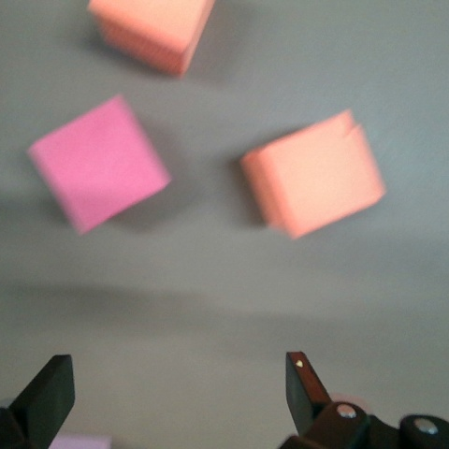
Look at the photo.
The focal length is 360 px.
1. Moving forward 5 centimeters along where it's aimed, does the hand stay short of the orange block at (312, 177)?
yes
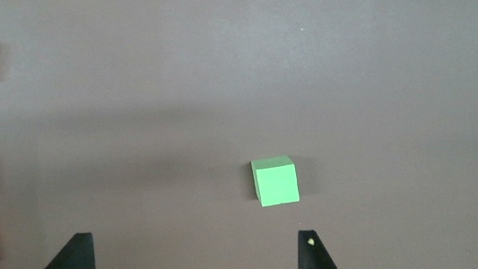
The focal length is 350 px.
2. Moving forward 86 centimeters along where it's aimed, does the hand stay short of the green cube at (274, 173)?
no
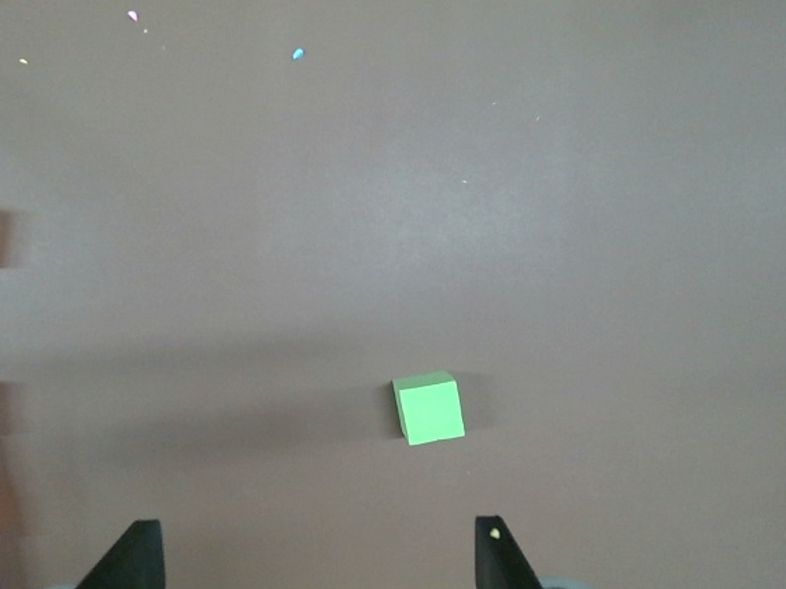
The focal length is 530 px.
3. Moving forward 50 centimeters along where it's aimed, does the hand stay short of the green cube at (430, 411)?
no
